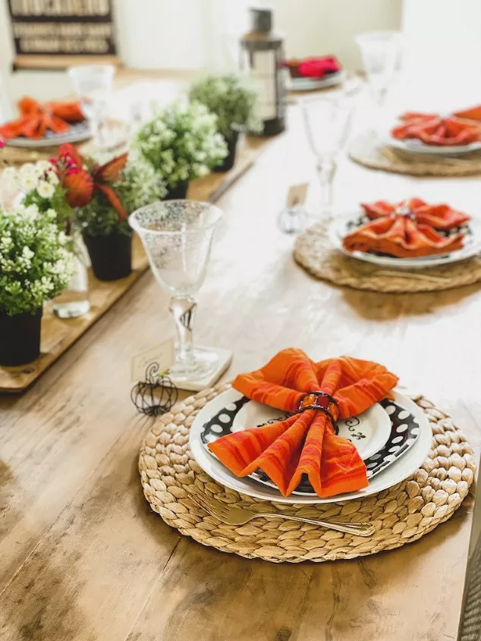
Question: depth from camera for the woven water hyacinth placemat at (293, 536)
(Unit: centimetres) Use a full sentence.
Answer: The depth of the woven water hyacinth placemat at (293, 536) is 121.1 centimetres.

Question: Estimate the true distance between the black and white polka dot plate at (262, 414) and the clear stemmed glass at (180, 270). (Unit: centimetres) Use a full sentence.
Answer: The clear stemmed glass at (180, 270) lies at a distance from the black and white polka dot plate at (262, 414) of about 23.5 centimetres.

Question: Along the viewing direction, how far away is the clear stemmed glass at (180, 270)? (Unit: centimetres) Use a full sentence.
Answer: Measured from the camera, the clear stemmed glass at (180, 270) is 149.3 centimetres away.

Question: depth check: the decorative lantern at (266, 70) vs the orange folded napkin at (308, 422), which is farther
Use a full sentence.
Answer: Seen from the camera, of the decorative lantern at (266, 70) and the orange folded napkin at (308, 422) the further one is the decorative lantern.

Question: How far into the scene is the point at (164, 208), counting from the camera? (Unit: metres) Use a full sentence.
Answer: The z-distance from the camera to the point at (164, 208) is 1.557 metres.

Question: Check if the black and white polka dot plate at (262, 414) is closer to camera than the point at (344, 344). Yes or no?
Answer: yes

